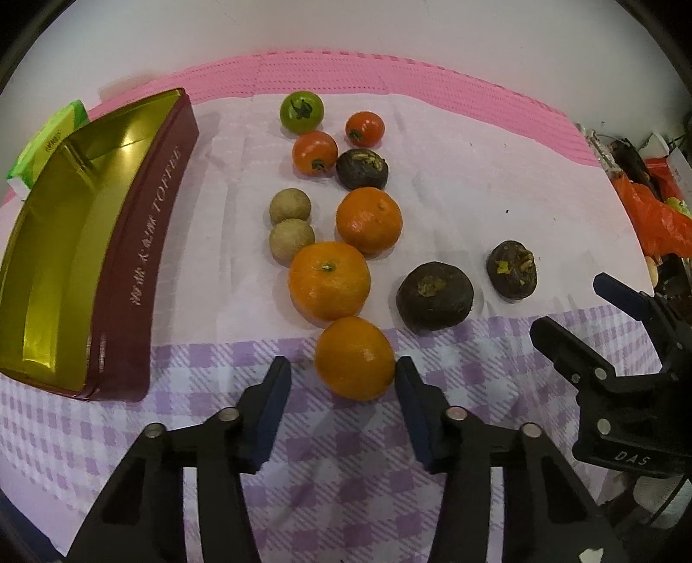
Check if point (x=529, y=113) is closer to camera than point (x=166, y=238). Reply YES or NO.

NO

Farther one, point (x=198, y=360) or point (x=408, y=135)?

Point (x=408, y=135)

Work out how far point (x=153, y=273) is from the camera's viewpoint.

Around 5.2 inches

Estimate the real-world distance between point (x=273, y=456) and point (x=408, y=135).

Around 10.3 inches

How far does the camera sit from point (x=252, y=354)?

Around 5.1 inches

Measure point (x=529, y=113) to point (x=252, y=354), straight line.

Around 20.7 inches

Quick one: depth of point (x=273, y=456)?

Around 4.5 inches

